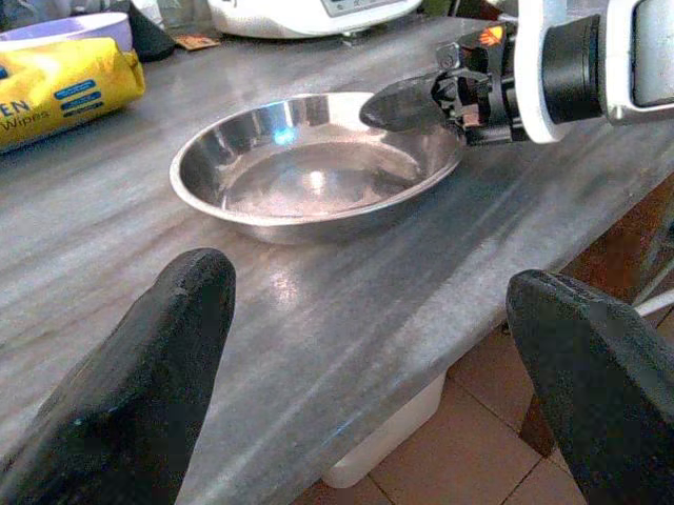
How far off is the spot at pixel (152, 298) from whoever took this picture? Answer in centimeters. Its depth is about 7.4 cm.
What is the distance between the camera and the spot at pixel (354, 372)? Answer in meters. About 0.147 m.
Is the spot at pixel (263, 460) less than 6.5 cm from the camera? no
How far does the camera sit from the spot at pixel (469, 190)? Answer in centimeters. It's about 21.7 cm away.
